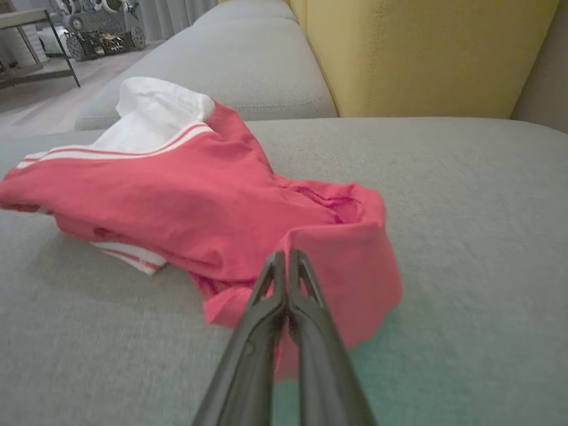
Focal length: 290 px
Guess how far the garment located at (188, 195) is from the lens. (Unit: metres) Answer: Roughly 0.160 metres
how far away is the garment located at (188, 195) from the point at (165, 145)
(Unit: metres) Answer: Roughly 0.062 metres
how far between the point at (36, 358) and the point at (409, 309)
(Unit: metres) Answer: Roughly 0.225 metres
Is the point at (475, 320) set back farther from the camera than the point at (165, 145)? Yes or no? Answer: No
